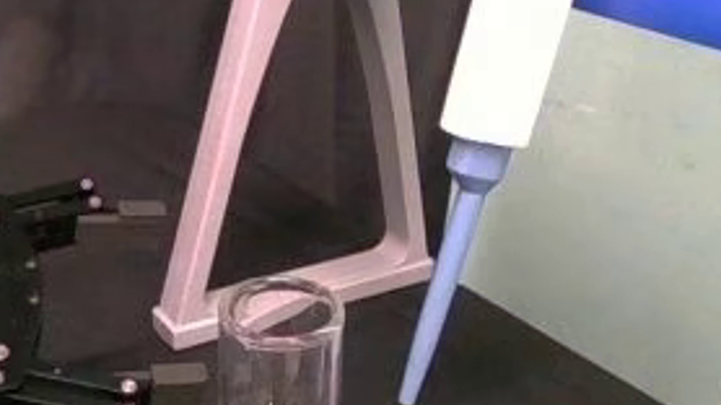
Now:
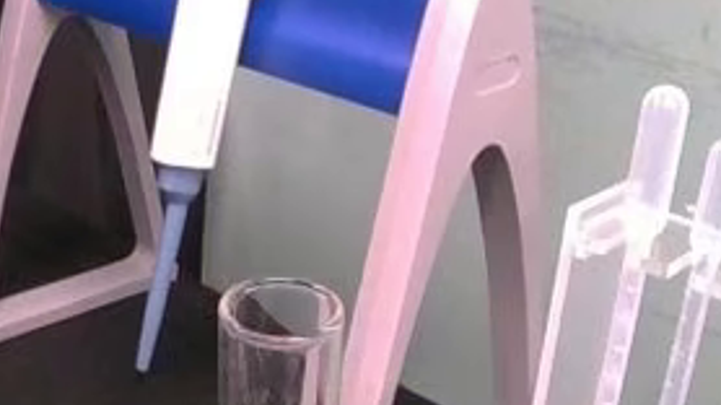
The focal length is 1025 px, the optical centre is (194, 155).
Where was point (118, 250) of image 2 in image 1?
[360, 240]
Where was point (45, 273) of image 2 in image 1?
[274, 261]
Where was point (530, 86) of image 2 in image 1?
out of view
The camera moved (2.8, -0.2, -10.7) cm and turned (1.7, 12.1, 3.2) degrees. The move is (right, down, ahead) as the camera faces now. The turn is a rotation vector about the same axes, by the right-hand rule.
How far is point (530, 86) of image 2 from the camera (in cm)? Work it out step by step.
In image 1: out of view, so can't triangulate
Estimated depth: about 39.9 cm
